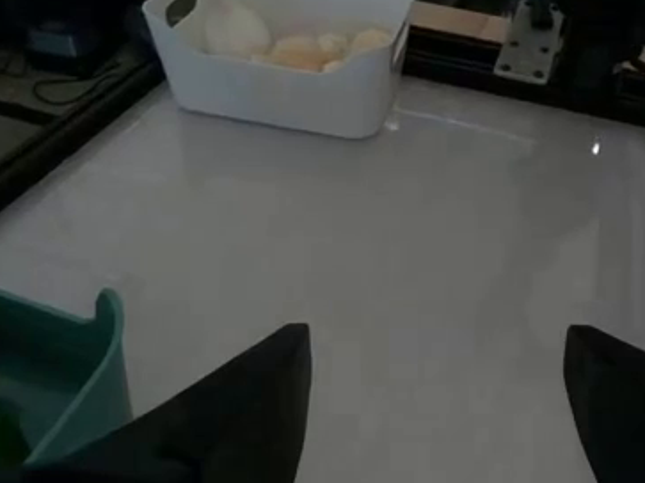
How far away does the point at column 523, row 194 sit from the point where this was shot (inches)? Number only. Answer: 16.9
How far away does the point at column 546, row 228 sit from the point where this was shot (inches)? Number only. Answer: 15.9
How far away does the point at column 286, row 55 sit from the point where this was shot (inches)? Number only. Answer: 21.1
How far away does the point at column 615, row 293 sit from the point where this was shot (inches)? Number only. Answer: 14.0
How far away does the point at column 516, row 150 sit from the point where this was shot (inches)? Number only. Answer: 18.6
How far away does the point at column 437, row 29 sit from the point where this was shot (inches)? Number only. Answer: 24.2
